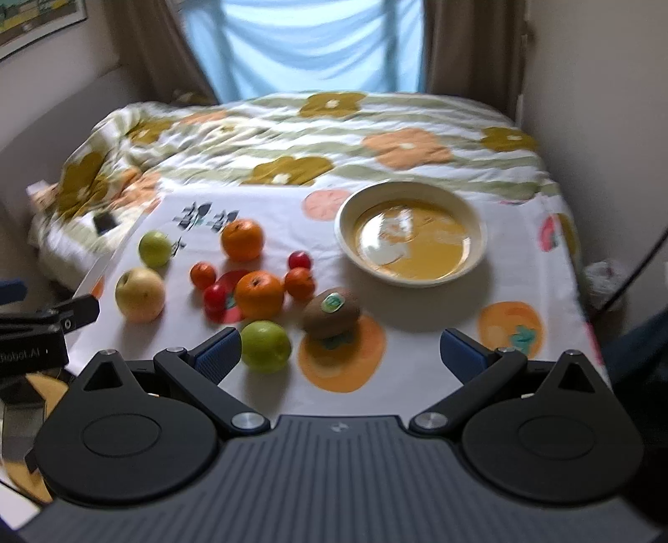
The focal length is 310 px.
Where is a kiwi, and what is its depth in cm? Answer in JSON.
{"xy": [332, 312], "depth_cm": 31.4}
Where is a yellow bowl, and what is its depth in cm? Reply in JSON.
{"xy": [390, 191], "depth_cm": 46.5}
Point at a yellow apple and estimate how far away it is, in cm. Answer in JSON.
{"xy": [140, 287], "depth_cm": 32.8}
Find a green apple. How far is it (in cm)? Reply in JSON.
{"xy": [265, 342], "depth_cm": 28.3}
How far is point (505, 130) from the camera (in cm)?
102.4
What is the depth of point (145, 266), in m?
0.429
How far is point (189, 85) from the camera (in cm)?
152.2
